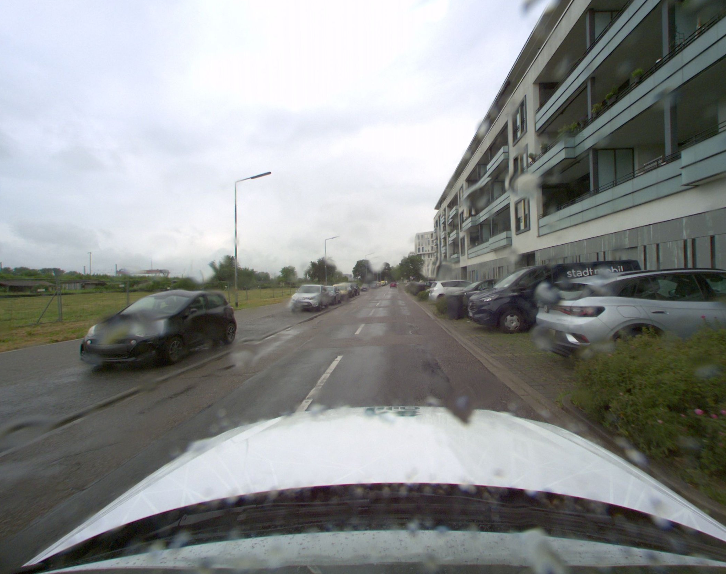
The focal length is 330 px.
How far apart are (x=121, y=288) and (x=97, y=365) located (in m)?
13.3

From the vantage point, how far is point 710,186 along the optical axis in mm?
9490

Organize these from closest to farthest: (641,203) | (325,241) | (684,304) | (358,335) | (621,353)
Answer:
1. (621,353)
2. (684,304)
3. (358,335)
4. (641,203)
5. (325,241)

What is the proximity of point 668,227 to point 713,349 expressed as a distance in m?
11.3

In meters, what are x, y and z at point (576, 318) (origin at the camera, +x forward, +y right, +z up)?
(4.78, 3.20, -0.47)

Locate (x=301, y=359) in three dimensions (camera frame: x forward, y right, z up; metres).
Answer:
(7.44, -1.32, -1.55)

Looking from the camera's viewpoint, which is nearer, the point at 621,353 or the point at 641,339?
the point at 621,353

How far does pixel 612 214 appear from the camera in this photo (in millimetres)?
14154

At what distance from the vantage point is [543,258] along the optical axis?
21219 mm

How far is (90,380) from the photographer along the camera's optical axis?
21.3 ft

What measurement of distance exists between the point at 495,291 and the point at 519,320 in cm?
104

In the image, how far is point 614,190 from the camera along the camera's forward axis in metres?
14.0

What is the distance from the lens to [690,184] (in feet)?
32.3

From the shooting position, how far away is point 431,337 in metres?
9.30

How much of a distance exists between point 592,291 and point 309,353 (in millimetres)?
5808

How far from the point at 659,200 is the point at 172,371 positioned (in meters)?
16.2

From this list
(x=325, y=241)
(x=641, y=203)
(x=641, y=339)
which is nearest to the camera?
(x=641, y=339)

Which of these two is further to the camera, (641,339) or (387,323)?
(387,323)

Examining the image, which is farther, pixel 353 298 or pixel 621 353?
pixel 353 298

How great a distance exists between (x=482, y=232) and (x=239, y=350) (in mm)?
33969

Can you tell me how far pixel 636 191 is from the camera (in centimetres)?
1265

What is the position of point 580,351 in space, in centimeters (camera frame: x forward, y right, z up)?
(382, 261, -76)

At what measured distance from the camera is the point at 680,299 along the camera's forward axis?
471 centimetres
